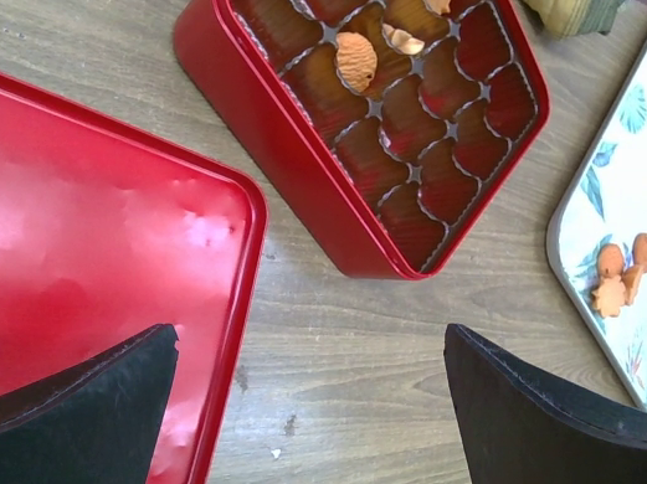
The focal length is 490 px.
**After swapping the positions of the gridded insert and the red lid in an editor, which side of the red lid is the gridded insert on, left or right?**
left

**Turn the image a quarter turn anticlockwise: which of the gridded insert or the red lid is then nearer the right-hand edge?**
the red lid

**After giving the photo a quarter turn to the right, is the gripper below or above the red lid?**
below

**Measuring the gridded insert's sideways offset from the gripper along the camera's left-to-right axis, is it negative or positive?**
positive

